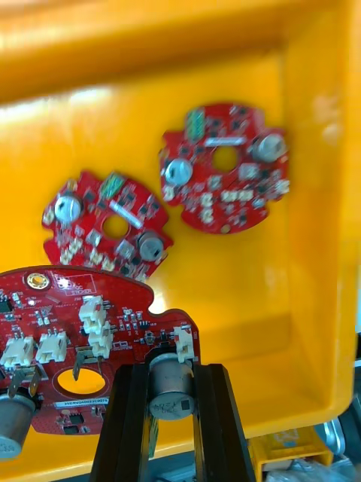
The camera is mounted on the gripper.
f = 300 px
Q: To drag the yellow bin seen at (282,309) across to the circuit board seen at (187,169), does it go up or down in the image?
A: up
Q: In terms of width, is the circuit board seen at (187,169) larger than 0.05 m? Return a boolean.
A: true
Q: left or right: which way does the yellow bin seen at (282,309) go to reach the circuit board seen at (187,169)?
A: left
